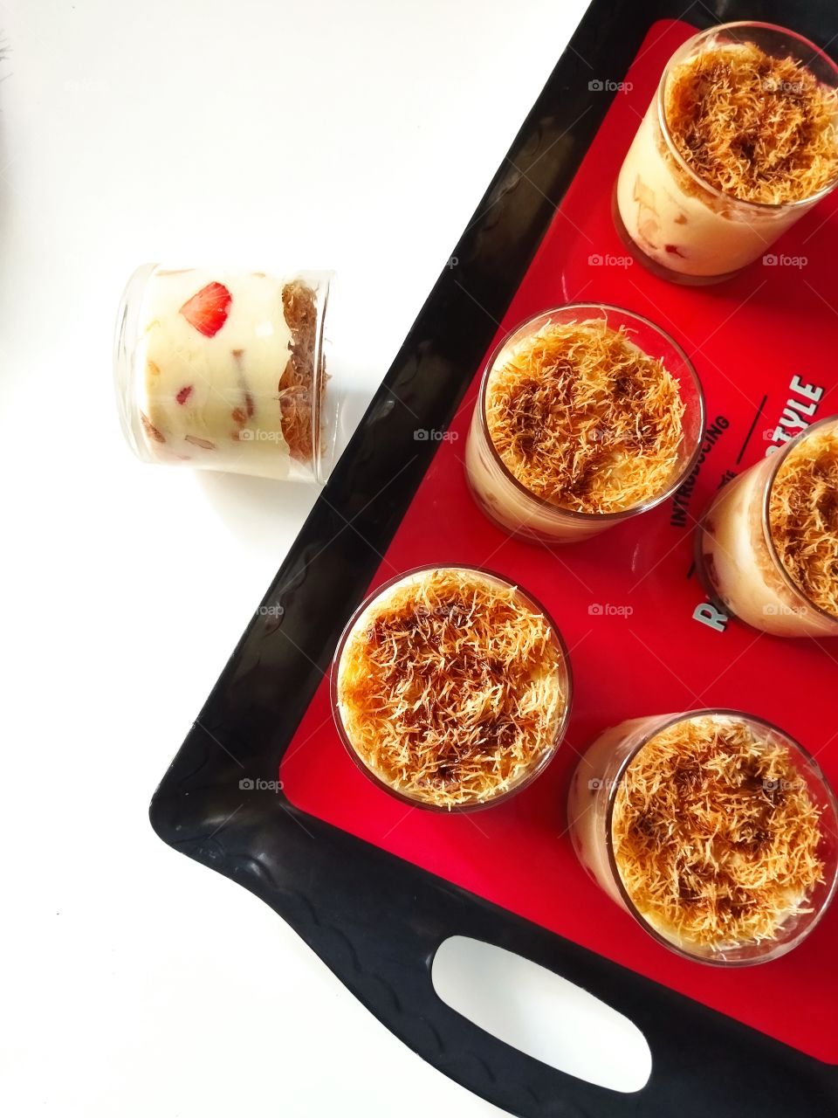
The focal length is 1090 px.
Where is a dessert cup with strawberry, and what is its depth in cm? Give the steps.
Pixel: (227, 370)
Opposite edges: (122, 303), (334, 439)
Size in the image = √((334 − 122)² + (439 − 303)²) = 252 px
Physical size ≈ 8.5 cm
Distance from the camera = focal length × physical size / size in the image = 1090 × 8.5 / 252 = 36.8 cm
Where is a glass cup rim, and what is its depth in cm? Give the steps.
Pixel: (559, 726)
Opposite edges: (387, 580), (514, 795)
Size in the image = √((514 − 387)² + (795 − 580)²) = 250 px
Physical size ≈ 7.5 cm
Distance from the camera = focal length × physical size / size in the image = 1090 × 7.5 / 250 = 32.7 cm
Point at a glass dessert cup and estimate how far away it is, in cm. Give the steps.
Pixel: (451, 689)
Opposite edges: (420, 568), (483, 807)
Size in the image = √((483 − 420)² + (807 − 568)²) = 247 px
Physical size ≈ 7.4 cm
Distance from the camera = focal length × physical size / size in the image = 1090 × 7.4 / 247 = 32.7 cm
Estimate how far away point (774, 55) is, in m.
0.366
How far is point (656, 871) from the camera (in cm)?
32.5
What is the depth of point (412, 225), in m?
0.409
